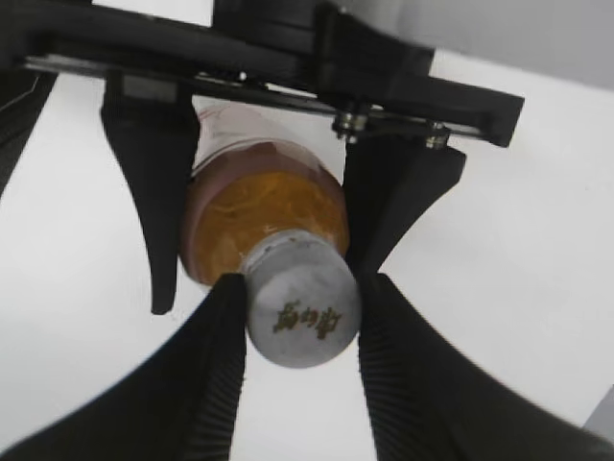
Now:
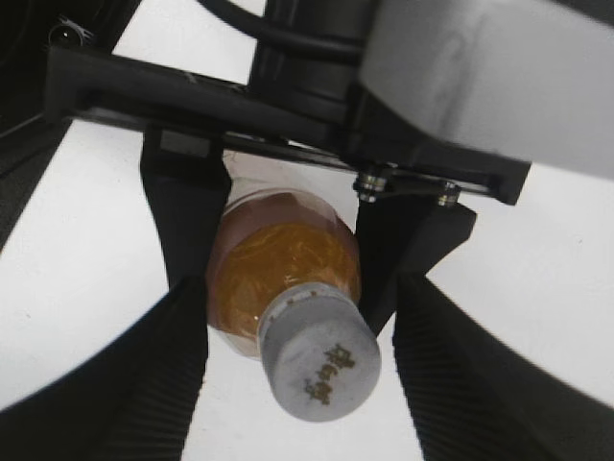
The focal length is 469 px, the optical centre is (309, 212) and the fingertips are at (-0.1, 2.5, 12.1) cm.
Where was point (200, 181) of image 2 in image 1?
[167, 125]
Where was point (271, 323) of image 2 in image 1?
[248, 270]
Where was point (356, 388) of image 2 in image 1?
[337, 334]
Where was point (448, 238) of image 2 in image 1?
[437, 182]
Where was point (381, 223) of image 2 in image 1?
[365, 172]
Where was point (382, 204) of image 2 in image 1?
[365, 147]
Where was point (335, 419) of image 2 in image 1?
[316, 364]
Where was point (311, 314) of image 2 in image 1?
[288, 259]
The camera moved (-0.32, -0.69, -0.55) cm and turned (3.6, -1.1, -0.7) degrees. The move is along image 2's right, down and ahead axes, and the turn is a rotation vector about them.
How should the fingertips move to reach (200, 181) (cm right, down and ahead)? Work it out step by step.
Match in image 1: (167, 125)
Lens distortion: small
Corrected for the turn = (167, 125) rotated by (-3.6, 1.1, 0.7) degrees = (179, 154)
Shift in y = 154 - 181 = -27 px
Pixels from centre = 154 - 212 = -58 px
Depth = (focal length * move down - pixels from centre * move ahead) / shift = (469 * (-0.69) - (-58) * (-0.55)) / (-27) = (-323.61 - 31.9) / (-27) = -355.51 / (-27) = 13.2 cm
Right of the camera = (x - centre x) * depth / focal length = (200 - 309) * 13.2 / 469 = -3.1 cm
Down from the camera = (y - centre y) * depth / focal length = (181 - 212) * 13.2 / 469 = -0.9 cm
From the fingertips = (right, down, depth) - fingertips = (-3.1, -0.9, 13.2) - (-0.1, 2.5, 12.1) = (-3.0, -3.4, 1.1) cm
Would closing now pinch that exact spot? no
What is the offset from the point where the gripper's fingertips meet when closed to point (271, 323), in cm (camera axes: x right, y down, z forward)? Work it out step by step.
Match in image 1: (248, 270)
Lens distortion: small
Corrected for the turn = (248, 270) rotated by (-3.6, 1.1, 0.7) degrees = (256, 299)
Shift in y = 299 - 323 = -24 px
Pixels from centre = 299 - 212 = 87 px
Depth = (focal length * move down - pixels from centre * move ahead) / shift = (469 * (-0.69) - 87 * (-0.55)) / (-24) = (-323.61 - (-47.85)) / (-24) = -275.76 / (-24) = 11.5 cm
Right of the camera = (x - centre x) * depth / focal length = (271 - 309) * 11.5 / 469 = -0.9 cm
Down from the camera = (y - centre y) * depth / focal length = (323 - 212) * 11.5 / 469 = 2.7 cm
From the fingertips = (right, down, depth) - fingertips = (-0.9, 2.7, 11.5) - (-0.1, 2.5, 12.1) = (-0.8, 0.2, -0.6) cm
Would closing now pinch that exact spot? yes
